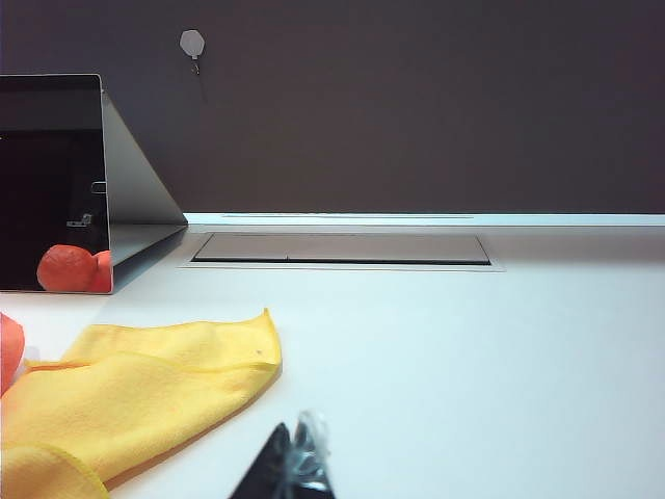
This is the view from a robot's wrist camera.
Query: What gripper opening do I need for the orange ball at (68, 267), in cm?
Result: 6.6 cm
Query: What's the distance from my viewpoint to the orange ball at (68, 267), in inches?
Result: 20.4 in
